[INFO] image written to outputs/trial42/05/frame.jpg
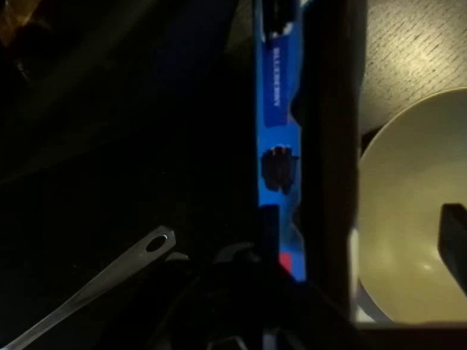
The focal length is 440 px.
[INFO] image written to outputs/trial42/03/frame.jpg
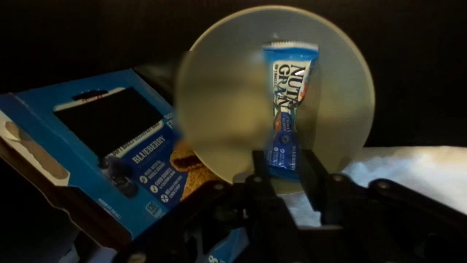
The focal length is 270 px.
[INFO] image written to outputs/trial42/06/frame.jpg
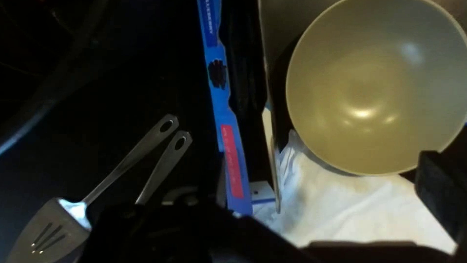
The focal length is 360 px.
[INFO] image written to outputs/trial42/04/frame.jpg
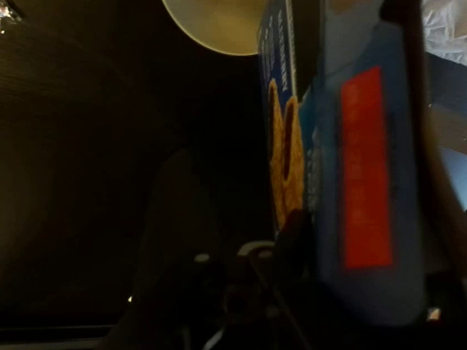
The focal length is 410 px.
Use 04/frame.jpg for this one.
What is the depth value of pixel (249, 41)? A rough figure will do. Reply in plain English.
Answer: The distance between the camera and pixel (249, 41) comes out to 17 in.
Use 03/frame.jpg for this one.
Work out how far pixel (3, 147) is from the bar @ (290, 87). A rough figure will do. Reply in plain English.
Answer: distance from pixel (3, 147) to the bar @ (290, 87) is roughly 8 in
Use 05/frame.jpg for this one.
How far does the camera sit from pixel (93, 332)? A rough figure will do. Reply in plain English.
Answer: The z-distance from the camera to pixel (93, 332) is 13 in.
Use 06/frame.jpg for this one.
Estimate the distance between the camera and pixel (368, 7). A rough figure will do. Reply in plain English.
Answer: Pixel (368, 7) sits 12 in from the camera.
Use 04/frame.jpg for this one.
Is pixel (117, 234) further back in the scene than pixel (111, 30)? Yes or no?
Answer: yes
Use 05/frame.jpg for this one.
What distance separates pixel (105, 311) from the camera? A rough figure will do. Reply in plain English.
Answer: The z-distance from the camera to pixel (105, 311) is 13 in.
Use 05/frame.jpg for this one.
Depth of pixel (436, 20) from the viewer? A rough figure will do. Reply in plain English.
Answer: From the lens, pixel (436, 20) is about 12 in away.
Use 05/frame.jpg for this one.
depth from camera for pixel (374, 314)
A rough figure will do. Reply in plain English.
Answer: The distance between the camera and pixel (374, 314) comes out to 12 in.
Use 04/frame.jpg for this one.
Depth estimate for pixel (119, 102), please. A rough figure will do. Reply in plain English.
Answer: The image puts pixel (119, 102) at a depth of 18 in.
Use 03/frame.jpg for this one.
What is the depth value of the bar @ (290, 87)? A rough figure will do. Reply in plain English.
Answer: Seen from the camera, the bar @ (290, 87) lies at a depth of 9 in.
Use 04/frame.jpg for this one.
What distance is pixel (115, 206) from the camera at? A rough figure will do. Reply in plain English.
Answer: In camera coordinates, pixel (115, 206) has a depth of 21 in.
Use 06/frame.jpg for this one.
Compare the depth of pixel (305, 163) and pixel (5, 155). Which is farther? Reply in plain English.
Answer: Of the two, pixel (305, 163) and pixel (5, 155), the farther is pixel (5, 155).
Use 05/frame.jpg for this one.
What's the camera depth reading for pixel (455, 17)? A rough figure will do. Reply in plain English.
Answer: From where the picture was taken, pixel (455, 17) is about 12 in away.
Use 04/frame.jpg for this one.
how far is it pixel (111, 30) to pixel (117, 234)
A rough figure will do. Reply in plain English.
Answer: The real-world distance between pixel (111, 30) and pixel (117, 234) is approximately 10 in.
